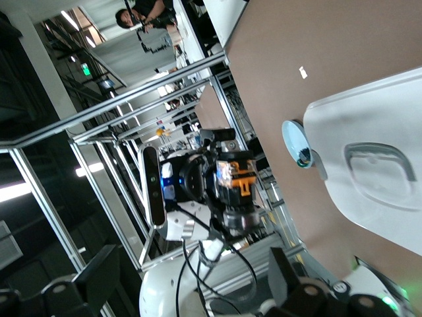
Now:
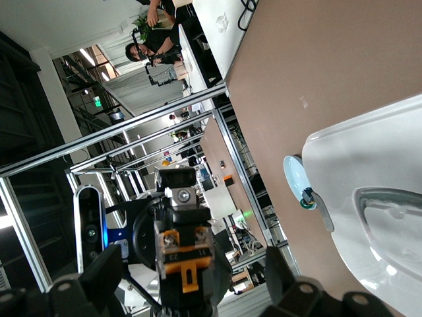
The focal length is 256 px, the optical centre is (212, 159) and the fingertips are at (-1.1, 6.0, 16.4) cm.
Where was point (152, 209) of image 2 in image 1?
[196, 161]
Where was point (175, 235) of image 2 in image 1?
[235, 164]
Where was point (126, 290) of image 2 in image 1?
[172, 224]
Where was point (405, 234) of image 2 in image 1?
[377, 174]
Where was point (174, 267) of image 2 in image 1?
[236, 181]
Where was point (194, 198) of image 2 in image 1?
[238, 146]
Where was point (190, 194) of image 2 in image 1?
[235, 144]
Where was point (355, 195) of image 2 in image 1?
[344, 149]
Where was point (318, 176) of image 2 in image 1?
[316, 136]
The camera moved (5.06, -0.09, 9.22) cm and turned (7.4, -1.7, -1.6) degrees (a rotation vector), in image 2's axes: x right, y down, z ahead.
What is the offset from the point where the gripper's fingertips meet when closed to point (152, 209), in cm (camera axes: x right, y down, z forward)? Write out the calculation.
Same point in image 1: (196, 161)
Lens distortion: small
Without the rotation = (196, 161) rotated by (-7.4, 1.7, 1.6) degrees = (203, 194)
Shift in x = 203 − 152 = 51 px
Pixels from centre = 203 − 212 = -9 px
Depth = (focal length × move right − pixels from centre × move ahead) ÷ shift = (256 × 5.06 − (-9) × 9.22) ÷ 51 = (1295.36 − (-82.98)) ÷ 51 = 1378.34 ÷ 51 = 27.0 cm
Right of the camera = (x − centre x) × depth ÷ focal length = (152 − 212) × 27.0 ÷ 256 = -6.3 cm
Down from the camera = (y − centre y) × depth ÷ focal length = (209 − 159) × 27.0 ÷ 256 = 5.3 cm
From the fingertips = (right, down, depth) − fingertips = (-6.3, 5.3, 27.0) − (-1.1, 6.0, 16.4) = (-5.2, -0.7, 10.6) cm
Between the fingers? no
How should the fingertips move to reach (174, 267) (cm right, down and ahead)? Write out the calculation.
Same point in image 1: (236, 181)
Lens distortion: small
Without the rotation = (236, 181) rotated by (-7.4, 1.7, 1.6) degrees = (243, 216)
Shift in x = 243 − 174 = 69 px
Pixels from centre = 243 − 212 = 31 px
Depth = (focal length × move right − pixels from centre × move ahead) ÷ shift = (256 × 5.06 − 31 × 9.22) ÷ 69 = (1295.36 − 285.82) ÷ 69 = 1009.54 ÷ 69 = 14.6 cm
Right of the camera = (x − centre x) × depth ÷ focal length = (174 − 212) × 14.6 ÷ 256 = -2.2 cm
Down from the camera = (y − centre y) × depth ÷ focal length = (267 − 159) × 14.6 ÷ 256 = 6.2 cm
From the fingertips = (right, down, depth) − fingertips = (-2.2, 6.2, 14.6) − (-1.1, 6.0, 16.4) = (-1.1, 0.2, -1.8) cm
Between the fingers? yes
